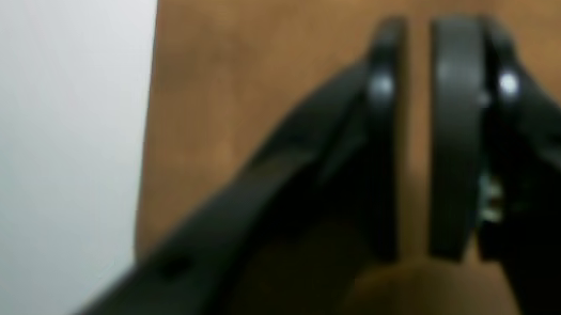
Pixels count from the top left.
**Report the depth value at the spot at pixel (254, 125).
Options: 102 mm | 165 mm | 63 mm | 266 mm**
165 mm

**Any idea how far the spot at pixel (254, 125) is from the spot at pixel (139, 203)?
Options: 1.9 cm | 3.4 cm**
3.4 cm

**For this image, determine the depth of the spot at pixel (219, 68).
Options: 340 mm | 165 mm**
165 mm

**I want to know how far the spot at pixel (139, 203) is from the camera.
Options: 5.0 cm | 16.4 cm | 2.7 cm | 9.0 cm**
16.4 cm

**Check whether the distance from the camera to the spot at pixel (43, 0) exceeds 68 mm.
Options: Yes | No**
Yes

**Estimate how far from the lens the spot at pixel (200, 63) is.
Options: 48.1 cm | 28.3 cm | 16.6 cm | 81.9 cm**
16.6 cm

